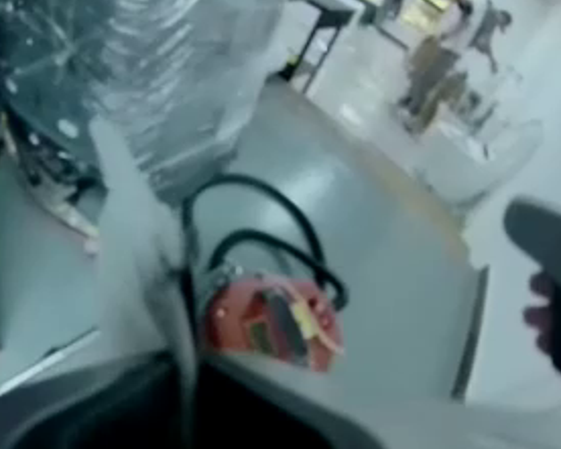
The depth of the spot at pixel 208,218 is 1065 millimeters.
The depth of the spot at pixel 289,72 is 1952 millimeters.
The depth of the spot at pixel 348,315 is 1141 millimeters.
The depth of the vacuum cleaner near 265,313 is 480 millimeters.
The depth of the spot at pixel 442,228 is 1921 millimeters.
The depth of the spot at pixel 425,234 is 1735 millimeters.
